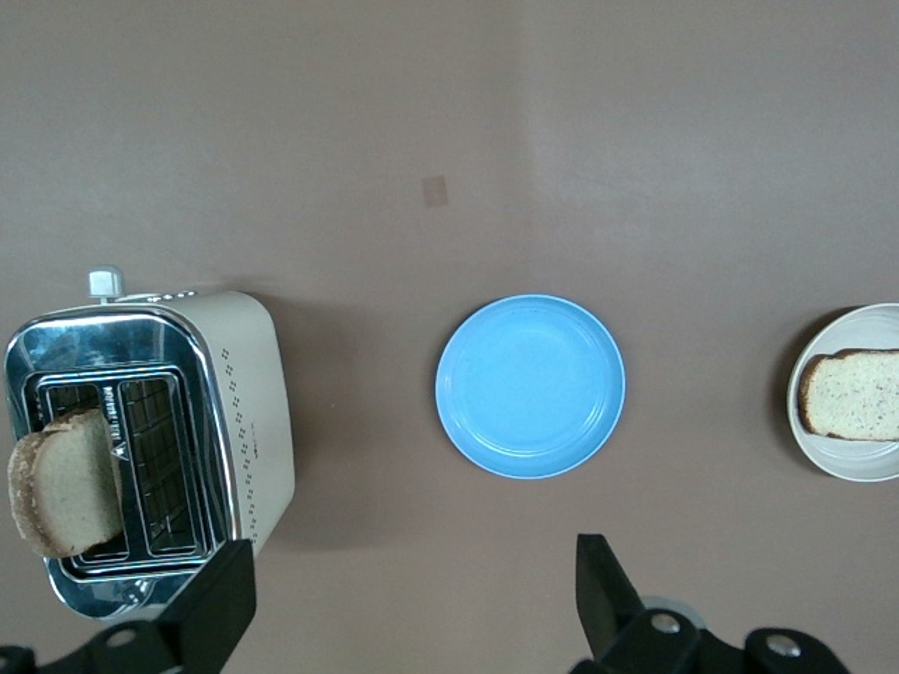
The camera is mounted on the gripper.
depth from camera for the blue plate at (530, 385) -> The depth is 582mm.
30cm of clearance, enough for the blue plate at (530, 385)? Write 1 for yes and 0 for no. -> 1
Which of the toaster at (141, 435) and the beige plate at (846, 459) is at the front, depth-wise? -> That's the toaster.
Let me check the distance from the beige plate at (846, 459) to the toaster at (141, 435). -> Approximately 705mm.
